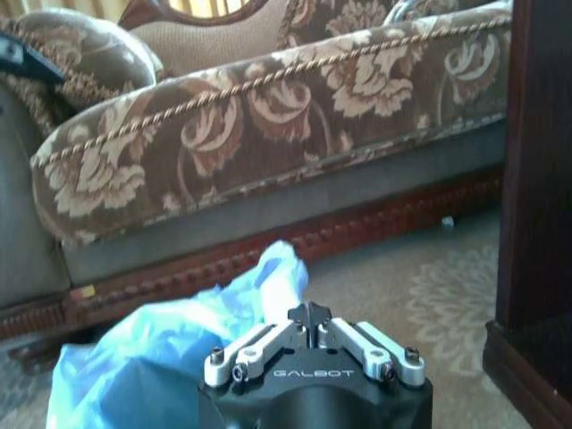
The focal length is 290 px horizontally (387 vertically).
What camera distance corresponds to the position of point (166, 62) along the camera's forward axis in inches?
53.56

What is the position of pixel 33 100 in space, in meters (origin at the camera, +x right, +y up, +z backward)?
(-0.588, 0.206, -0.664)

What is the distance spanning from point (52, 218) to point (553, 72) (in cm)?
88.1

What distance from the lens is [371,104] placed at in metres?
0.642

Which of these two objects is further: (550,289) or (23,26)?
(23,26)

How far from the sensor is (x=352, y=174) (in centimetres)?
75.6

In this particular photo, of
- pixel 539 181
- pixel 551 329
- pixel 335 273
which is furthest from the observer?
pixel 335 273

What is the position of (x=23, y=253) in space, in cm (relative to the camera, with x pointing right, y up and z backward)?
(-62.2, -5.9, -67.5)

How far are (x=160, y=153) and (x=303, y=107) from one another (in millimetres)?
311

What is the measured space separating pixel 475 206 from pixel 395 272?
0.915ft

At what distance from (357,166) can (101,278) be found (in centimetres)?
68.6

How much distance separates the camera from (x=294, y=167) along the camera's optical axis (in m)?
0.640

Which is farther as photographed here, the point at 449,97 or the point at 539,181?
the point at 449,97

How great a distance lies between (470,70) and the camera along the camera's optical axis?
2.184 feet

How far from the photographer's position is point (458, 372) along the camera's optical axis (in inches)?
20.74

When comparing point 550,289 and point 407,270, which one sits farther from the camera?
point 407,270

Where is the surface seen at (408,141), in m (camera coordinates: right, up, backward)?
(0.277, 0.135, -0.669)

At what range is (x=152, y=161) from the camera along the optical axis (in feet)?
1.993

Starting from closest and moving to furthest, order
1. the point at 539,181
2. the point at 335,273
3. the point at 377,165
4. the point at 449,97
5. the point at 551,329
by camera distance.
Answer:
the point at 539,181
the point at 551,329
the point at 449,97
the point at 377,165
the point at 335,273

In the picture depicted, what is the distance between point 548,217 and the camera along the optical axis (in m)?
0.427

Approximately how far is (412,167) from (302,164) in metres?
0.335

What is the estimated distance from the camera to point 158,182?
61.3 centimetres

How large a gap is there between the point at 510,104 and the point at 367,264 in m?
0.520
